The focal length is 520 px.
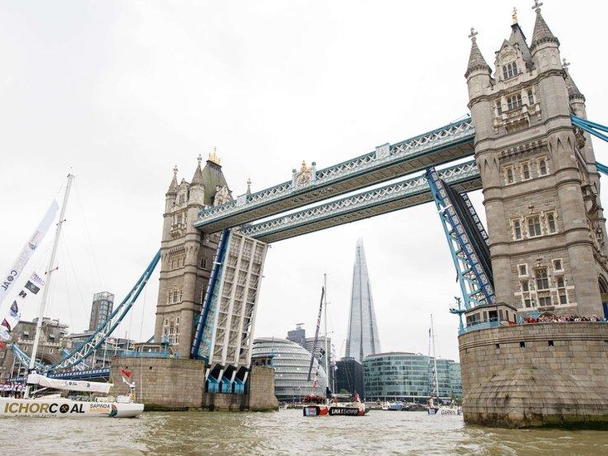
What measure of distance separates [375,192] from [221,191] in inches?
943

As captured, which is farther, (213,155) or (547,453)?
(213,155)

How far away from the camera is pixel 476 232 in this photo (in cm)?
4201

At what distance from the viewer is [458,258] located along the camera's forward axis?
3965 cm

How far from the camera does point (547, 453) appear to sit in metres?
18.5

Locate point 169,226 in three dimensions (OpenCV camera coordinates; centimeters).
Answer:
(-1731, -21, 6613)

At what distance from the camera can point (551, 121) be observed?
36264 mm

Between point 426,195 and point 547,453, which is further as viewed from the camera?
point 426,195

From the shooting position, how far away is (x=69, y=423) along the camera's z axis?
1197 inches

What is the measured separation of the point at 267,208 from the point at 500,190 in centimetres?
2614

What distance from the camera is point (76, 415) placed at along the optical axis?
118ft

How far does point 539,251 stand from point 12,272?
114 feet

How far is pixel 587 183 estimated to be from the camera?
3823 cm

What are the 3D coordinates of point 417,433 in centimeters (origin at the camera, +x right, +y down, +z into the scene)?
(660, 1205, 3079)

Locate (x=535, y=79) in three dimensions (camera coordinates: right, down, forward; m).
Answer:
(16.47, -10.62, 38.03)

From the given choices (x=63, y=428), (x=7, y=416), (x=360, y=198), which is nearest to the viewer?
(x=63, y=428)

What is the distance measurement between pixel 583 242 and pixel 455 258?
28.8 ft

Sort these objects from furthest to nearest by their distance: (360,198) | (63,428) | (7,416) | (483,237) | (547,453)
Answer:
1. (360,198)
2. (483,237)
3. (7,416)
4. (63,428)
5. (547,453)

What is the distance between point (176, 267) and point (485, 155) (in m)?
39.7

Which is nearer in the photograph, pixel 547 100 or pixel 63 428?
pixel 63 428

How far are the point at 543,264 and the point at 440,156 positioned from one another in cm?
1272

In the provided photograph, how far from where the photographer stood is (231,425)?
34.8 meters

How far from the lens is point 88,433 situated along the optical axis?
79.7 feet
